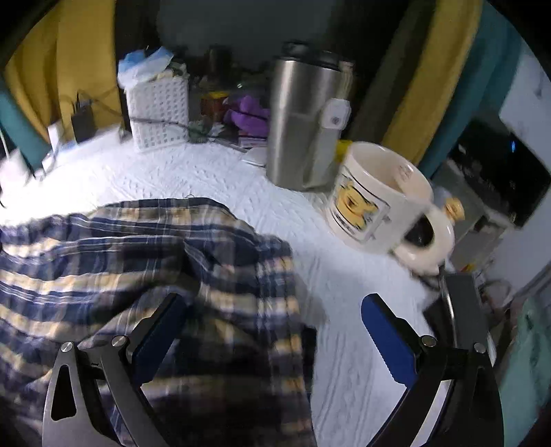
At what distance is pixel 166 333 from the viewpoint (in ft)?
0.28

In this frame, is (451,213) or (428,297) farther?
(428,297)

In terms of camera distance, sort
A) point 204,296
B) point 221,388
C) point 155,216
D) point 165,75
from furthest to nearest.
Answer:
point 165,75, point 155,216, point 204,296, point 221,388

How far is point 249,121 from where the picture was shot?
277 millimetres

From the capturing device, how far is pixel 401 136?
0.40 meters

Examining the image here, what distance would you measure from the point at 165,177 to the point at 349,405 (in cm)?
30.4

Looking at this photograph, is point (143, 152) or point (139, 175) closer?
point (139, 175)

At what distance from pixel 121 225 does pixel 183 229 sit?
53 millimetres

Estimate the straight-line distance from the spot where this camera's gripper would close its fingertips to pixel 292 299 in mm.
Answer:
11

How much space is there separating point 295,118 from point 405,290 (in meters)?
0.20

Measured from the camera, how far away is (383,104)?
404 mm

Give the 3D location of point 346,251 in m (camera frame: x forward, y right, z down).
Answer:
(0.204, 0.072, 0.015)

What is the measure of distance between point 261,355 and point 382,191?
5.80 inches

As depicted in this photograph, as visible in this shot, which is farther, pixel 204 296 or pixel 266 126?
pixel 266 126

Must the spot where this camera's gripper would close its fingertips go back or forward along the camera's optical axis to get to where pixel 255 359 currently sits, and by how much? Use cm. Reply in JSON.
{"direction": "back", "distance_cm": 1.9}

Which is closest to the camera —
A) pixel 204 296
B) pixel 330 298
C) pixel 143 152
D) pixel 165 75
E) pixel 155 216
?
pixel 204 296

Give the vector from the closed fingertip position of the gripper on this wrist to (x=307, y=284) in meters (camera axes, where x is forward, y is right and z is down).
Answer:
(0.046, 0.027, 0.004)

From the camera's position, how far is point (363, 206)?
0.567ft

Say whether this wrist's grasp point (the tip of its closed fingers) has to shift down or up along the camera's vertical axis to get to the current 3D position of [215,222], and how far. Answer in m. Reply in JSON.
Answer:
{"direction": "up", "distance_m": 0.046}

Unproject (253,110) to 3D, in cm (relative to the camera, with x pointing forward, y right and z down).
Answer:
(26.8, -3.0, -17.9)

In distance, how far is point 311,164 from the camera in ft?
0.68

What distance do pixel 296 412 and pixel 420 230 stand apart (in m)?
0.20

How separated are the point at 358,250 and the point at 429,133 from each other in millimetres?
400

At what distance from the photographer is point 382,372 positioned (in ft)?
0.42

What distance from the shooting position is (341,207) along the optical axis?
19.6 cm

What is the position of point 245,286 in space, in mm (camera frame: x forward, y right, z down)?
(132, -18, 32)

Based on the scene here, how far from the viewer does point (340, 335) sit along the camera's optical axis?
149 millimetres
